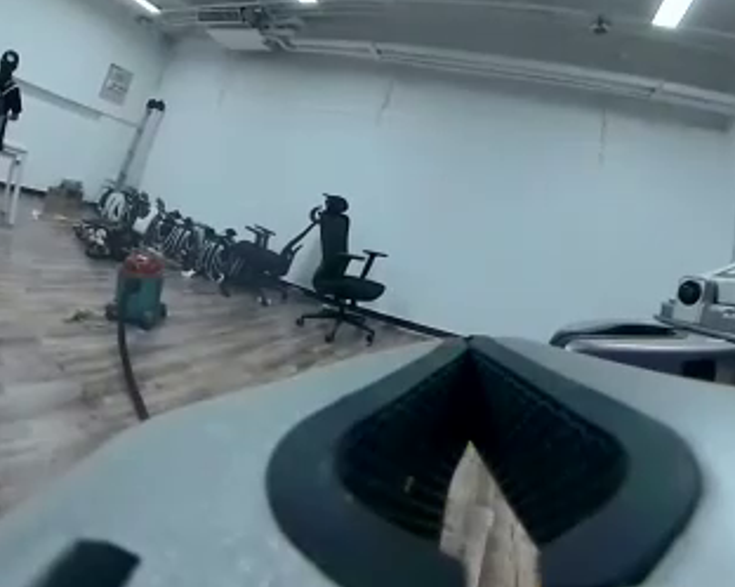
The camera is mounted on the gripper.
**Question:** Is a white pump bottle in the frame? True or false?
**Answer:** False.

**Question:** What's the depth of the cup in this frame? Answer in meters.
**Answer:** I can't tell, because I don't see any cup.

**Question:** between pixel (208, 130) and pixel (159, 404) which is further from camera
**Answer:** I think pixel (208, 130).

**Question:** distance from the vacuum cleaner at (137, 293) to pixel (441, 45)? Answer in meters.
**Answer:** About 3.48 metres.

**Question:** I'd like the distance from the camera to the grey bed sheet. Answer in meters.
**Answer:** I can't answer that: there isn't a grey bed sheet in the photo.

